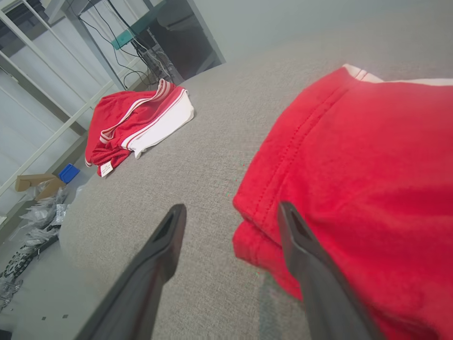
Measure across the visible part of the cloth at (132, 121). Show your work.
Real span ≈ 21.1 cm
Edge pixels: (87, 143), (187, 96)
Span in pixels = √((187 − 87)² + (143 − 96)²) = 110 px
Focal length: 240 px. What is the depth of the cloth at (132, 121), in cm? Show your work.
Distance = focal length × real span / span in pixels = 240 × 21.1 / 110 = 46.0 cm
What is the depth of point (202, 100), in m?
0.41
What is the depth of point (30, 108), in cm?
218.9
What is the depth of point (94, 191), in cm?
39.7
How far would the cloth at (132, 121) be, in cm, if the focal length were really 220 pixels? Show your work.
Distance = focal length × real span / span in pixels = 220 × 21.1 / 110 = 42.2 cm
